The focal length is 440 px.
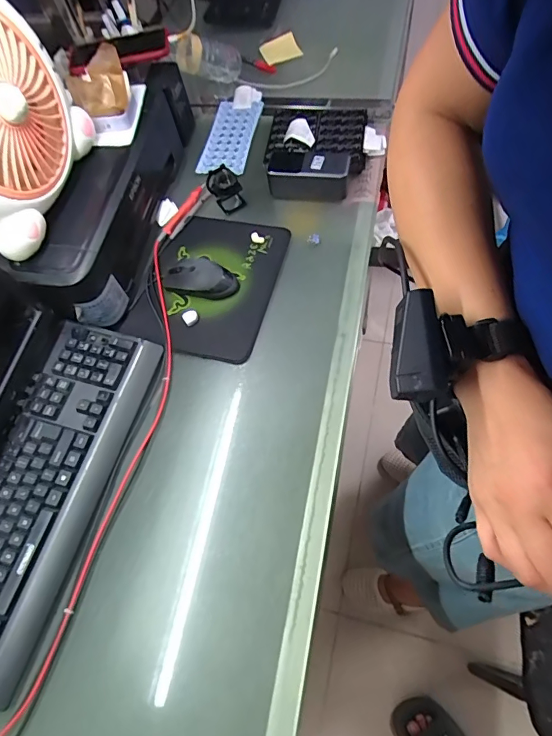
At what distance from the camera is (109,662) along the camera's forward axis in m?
0.47

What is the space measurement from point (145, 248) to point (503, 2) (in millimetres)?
563

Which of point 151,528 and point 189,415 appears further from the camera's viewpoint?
point 189,415

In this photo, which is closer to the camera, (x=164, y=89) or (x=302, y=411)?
(x=302, y=411)

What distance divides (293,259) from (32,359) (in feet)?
1.37

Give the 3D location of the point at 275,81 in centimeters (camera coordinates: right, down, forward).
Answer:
(-0.2, -59.0, 89.6)

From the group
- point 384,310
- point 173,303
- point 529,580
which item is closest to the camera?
point 529,580

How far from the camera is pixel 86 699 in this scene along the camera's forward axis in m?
0.45

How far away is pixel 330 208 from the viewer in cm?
71.9

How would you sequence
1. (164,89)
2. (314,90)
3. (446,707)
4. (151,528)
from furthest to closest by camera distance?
(446,707)
(314,90)
(164,89)
(151,528)

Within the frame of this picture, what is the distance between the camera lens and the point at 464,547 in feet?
1.63

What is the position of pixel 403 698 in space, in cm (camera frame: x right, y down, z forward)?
(29.5, 76.3, 100.5)

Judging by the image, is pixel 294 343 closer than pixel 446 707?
Yes

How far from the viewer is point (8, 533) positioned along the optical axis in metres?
0.50

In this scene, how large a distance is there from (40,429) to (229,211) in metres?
0.45

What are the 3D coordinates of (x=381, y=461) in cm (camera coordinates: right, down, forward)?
(29.7, 26.2, 122.1)

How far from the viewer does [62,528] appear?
20.08 inches

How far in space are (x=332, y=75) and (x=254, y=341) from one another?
659 mm

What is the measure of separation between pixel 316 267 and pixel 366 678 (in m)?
0.97

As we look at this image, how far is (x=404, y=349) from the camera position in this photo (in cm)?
27.8

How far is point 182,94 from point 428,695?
1.37 meters

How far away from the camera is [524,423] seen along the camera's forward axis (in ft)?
0.82

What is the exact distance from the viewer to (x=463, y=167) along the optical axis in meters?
0.30
